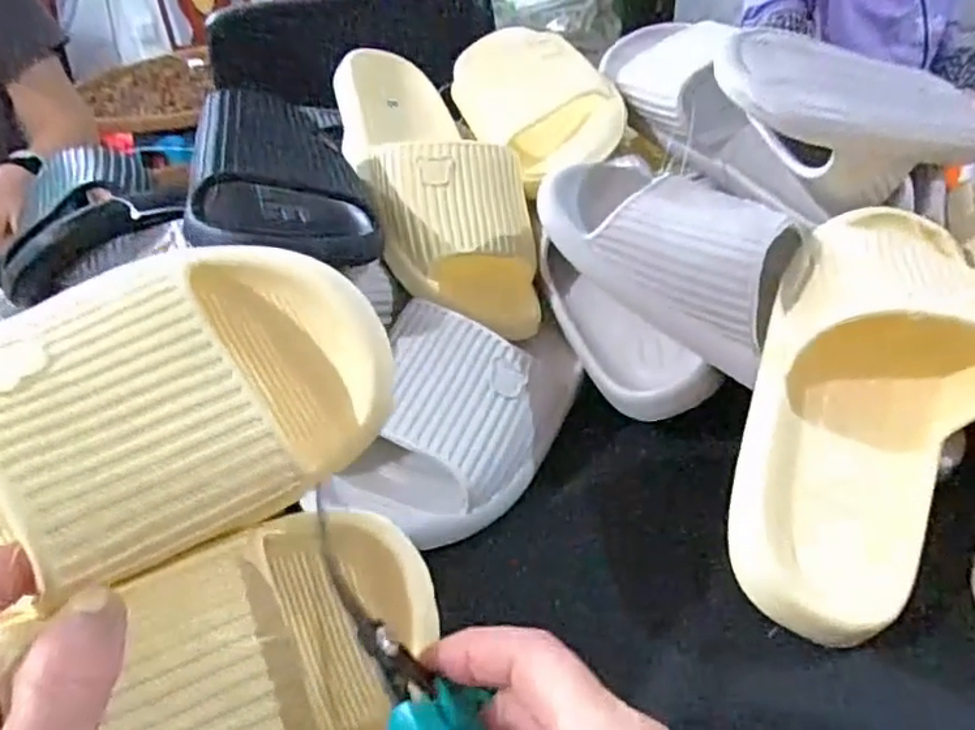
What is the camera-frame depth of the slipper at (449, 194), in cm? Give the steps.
Edges: (389, 52), (500, 335)
True size across the line of sight ≈ 21.2 cm
Size in pixels = √((500 - 389)² + (335 - 52)²) = 304 px
Focal length ≈ 740 px
Distance = focal length · true size / size in pixels = 740 · 21.2 / 304 = 51.6 cm
